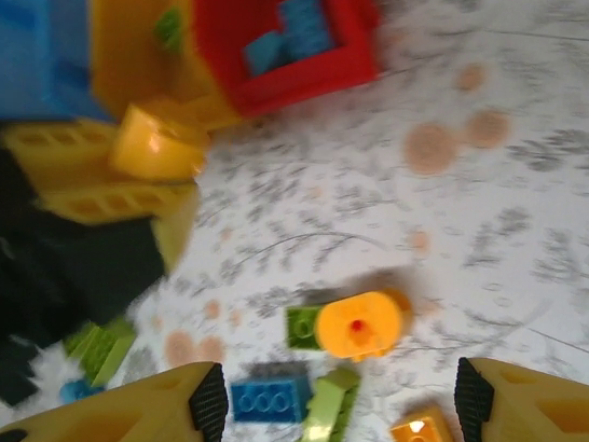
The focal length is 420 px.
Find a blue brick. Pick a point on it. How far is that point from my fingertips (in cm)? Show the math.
Where the fingertips would meet: at (340, 378), depth ≈ 9.3 cm
Blue brick: at (278, 399), depth ≈ 31.9 cm
Forward = object depth - fingertip depth = 31.9 - 9.3 = 22.6 cm
Right of the fingertips ≈ -4.4 cm
Down from the fingertips ≈ 10.2 cm
Distance = sqrt(forward^2 + right^2 + down^2) = sqrt(22.6^2 + (-4.4)^2 + 10.2^2) = 25.2 cm
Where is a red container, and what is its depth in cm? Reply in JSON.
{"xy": [235, 5], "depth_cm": 34.1}
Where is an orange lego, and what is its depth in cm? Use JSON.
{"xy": [424, 440], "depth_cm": 26.7}
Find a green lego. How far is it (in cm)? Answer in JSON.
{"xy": [330, 404], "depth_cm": 28.7}
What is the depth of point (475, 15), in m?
0.293
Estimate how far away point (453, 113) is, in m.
0.295
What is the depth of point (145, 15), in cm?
40.9
